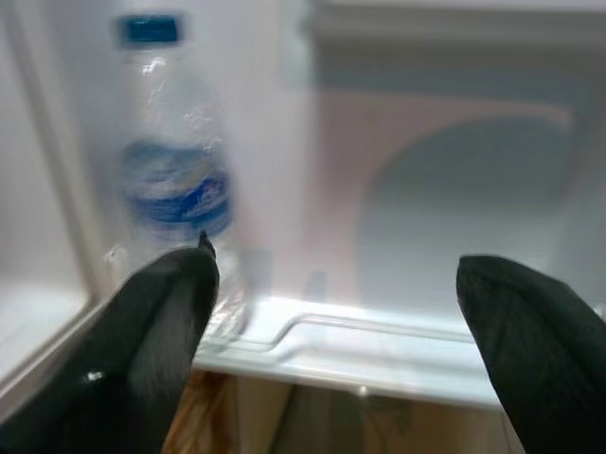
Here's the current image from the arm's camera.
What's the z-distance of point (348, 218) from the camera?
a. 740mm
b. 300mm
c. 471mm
b
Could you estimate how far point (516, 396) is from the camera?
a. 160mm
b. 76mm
b
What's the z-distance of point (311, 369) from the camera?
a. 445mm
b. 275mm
b
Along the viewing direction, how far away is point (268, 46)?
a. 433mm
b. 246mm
b
